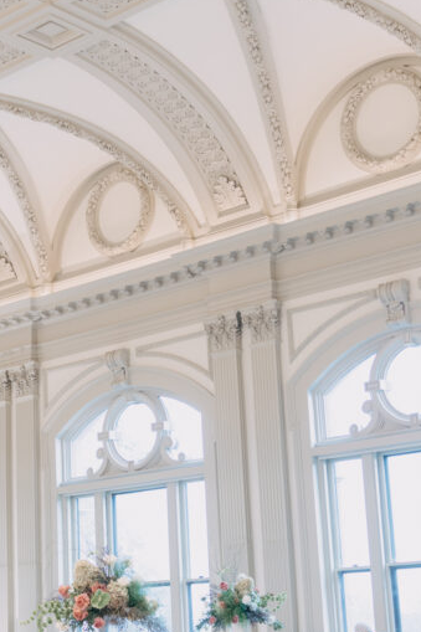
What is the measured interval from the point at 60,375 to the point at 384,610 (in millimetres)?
4777

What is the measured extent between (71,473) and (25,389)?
113 cm

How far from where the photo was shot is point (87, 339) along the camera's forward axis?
42.9ft

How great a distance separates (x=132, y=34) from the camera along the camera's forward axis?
33.6 ft

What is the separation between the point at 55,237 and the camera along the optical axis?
13.6 metres

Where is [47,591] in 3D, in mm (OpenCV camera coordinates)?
(-1765, 2995, 12794)

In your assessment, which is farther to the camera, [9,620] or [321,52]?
[9,620]

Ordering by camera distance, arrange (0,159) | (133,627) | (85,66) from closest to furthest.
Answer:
(133,627) → (85,66) → (0,159)

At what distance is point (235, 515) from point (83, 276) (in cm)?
354

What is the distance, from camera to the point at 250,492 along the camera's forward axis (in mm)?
11182

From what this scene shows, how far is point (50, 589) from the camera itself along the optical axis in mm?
12812

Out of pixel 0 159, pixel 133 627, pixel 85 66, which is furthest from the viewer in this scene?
pixel 0 159

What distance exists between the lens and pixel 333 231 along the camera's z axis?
11.0 metres

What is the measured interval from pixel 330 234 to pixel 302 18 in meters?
1.96

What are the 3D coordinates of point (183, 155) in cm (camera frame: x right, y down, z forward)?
(-27, -156, 1165)

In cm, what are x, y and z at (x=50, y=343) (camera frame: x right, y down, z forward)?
(-182, 31, 1348)

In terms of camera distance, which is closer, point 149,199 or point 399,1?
point 399,1

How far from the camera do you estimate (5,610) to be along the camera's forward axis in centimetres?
1296

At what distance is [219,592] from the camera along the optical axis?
10.6 metres

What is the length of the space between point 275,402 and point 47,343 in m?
3.44

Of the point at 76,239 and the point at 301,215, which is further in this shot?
the point at 76,239

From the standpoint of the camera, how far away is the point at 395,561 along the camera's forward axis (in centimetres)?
1040

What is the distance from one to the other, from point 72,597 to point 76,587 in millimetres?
82
